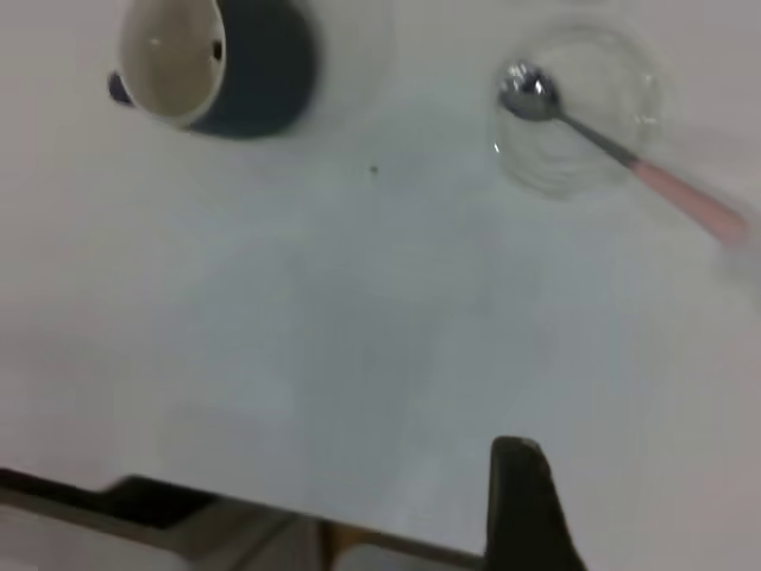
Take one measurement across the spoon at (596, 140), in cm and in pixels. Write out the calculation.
Actual size: about 15.2 cm
Endpoints: (505, 76), (741, 241)
Size in the image = sqrt((741 - 505)^2 + (241 - 76)^2) = 288 px
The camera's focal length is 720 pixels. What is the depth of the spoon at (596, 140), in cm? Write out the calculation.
Distance = focal length * actual size / size in the image = 720 * 15.2 / 288 = 38.0 cm
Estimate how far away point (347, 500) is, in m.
0.51
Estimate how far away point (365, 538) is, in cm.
94.0
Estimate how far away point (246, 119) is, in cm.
41.4
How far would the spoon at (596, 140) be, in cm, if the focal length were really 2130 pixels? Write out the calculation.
Distance = focal length * actual size / size in the image = 2130 * 15.2 / 288 = 112.4 cm
